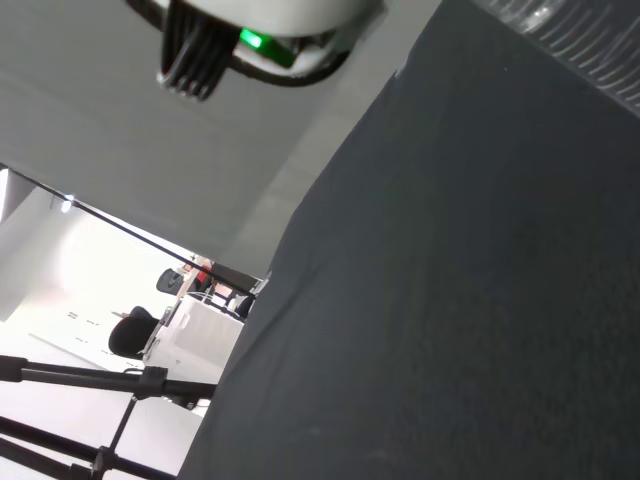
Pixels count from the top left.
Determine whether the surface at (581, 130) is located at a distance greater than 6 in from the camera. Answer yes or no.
Yes
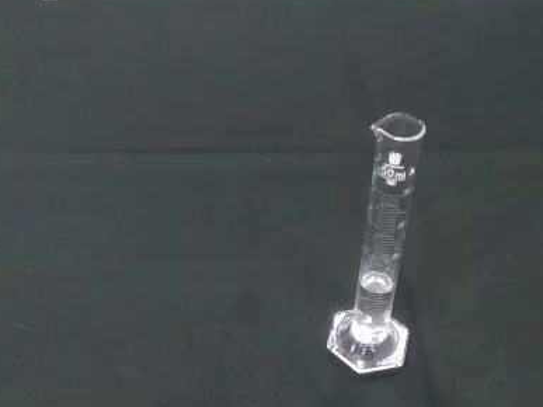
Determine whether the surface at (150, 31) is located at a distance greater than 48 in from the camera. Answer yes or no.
No
